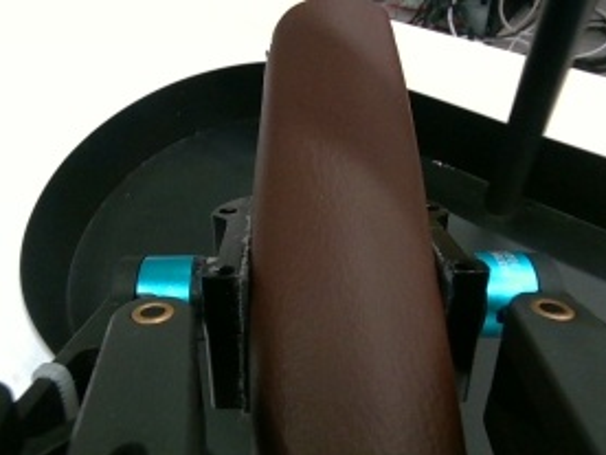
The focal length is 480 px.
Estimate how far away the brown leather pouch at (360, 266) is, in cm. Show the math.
Real size ≈ 3.2 cm
Opposite edges: (252, 279), (433, 258)
Size in pixels = √((433 - 252)² + (279 - 258)²) = 182 px
Depth = focal length · real size / size in pixels = 480 · 3.2 / 182 = 8.4 cm
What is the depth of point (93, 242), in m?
0.197
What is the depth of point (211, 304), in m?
0.082
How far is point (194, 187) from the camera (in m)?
0.208
